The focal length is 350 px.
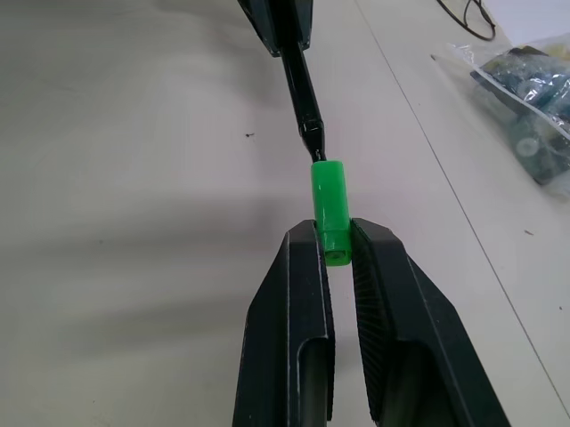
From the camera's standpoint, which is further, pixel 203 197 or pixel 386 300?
pixel 203 197

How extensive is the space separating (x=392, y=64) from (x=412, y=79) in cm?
2.8

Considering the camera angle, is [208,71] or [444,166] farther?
[444,166]

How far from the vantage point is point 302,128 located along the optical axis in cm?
13.0

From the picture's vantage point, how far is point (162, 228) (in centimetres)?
16.7

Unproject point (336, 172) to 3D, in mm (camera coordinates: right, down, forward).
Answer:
(17, -12, 107)

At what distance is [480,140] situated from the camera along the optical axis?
1.274 feet

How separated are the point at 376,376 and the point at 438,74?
16.94 inches

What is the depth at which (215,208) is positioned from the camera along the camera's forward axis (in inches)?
7.33

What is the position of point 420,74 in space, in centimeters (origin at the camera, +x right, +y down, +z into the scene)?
(15.6, -15.5, 39.2)

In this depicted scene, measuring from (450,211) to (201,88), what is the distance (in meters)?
0.22

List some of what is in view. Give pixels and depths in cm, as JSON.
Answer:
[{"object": "small bright green cap", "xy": [329, 197], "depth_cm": 10.3}]

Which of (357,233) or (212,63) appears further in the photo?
(212,63)

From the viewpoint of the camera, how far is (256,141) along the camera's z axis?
0.22 metres

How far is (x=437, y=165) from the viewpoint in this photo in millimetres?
326

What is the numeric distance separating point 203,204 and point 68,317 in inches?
3.12

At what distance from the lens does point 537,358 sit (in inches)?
10.42

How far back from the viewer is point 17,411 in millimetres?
114
